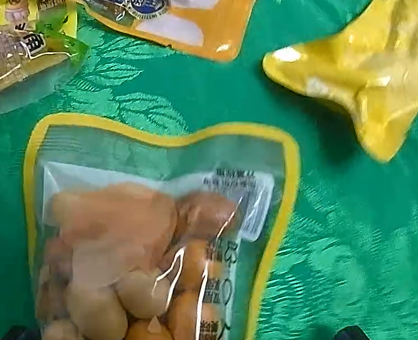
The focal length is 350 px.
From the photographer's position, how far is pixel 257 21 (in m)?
0.16

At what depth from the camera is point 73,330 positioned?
0.263 ft

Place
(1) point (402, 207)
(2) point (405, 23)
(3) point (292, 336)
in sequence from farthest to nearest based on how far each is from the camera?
(2) point (405, 23), (1) point (402, 207), (3) point (292, 336)

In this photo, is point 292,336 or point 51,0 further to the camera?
point 51,0

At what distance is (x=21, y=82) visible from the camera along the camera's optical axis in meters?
0.12

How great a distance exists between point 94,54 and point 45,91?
2.8 centimetres

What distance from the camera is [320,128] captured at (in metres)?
0.14

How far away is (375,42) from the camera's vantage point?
156 mm

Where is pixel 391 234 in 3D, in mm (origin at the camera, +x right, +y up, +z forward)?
(79, -25, 132)

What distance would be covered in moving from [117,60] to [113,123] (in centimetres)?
3.3

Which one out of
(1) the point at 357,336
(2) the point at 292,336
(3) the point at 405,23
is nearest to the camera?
(1) the point at 357,336

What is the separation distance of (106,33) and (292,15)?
0.307 feet

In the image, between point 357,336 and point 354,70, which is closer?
point 357,336

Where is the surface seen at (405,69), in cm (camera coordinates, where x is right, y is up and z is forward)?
(9.0, 5.0, 13.8)

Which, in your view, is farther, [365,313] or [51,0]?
[51,0]

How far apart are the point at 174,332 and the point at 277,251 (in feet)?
0.18

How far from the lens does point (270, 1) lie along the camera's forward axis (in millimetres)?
168

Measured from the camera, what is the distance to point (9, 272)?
0.360 ft

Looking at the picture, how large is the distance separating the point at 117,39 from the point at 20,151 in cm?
6.6

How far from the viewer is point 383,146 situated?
4.86 inches

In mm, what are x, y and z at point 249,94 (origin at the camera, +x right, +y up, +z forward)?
(17, 32, 145)

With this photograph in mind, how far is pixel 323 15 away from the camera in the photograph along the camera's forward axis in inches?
6.69

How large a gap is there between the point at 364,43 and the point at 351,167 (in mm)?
66
